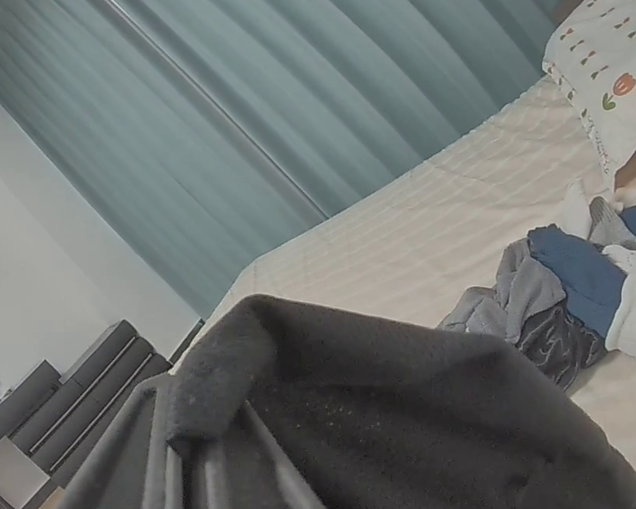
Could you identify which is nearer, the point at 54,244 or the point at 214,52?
the point at 214,52

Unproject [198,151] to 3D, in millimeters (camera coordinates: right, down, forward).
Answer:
(-660, -578, 2180)

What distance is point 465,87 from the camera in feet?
5.140

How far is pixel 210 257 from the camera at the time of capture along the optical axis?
2.762 metres

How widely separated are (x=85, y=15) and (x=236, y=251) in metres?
1.768

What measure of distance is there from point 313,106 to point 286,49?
292mm

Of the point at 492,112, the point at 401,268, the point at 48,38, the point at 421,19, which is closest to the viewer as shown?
the point at 401,268

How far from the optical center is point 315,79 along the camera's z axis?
5.628 feet

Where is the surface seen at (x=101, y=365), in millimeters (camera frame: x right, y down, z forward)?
(-1492, 870, 2629)

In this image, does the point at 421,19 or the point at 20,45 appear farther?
the point at 20,45

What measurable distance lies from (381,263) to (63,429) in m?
2.427

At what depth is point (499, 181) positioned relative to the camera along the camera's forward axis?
992mm

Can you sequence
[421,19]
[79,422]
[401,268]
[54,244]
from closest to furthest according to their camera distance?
1. [401,268]
2. [421,19]
3. [79,422]
4. [54,244]

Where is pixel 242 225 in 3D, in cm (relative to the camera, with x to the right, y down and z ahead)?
(-45.2, -17.1, 245.1)

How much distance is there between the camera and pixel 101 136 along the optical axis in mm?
2337

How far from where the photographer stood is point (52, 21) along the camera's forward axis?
1.822m

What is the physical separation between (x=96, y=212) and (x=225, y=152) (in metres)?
1.488

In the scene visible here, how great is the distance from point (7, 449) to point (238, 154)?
8.418 feet

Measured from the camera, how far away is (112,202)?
9.085 ft

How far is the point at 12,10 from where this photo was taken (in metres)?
1.830

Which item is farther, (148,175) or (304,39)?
(148,175)

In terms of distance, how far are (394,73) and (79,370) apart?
2.678 m

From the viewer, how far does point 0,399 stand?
7.463 feet
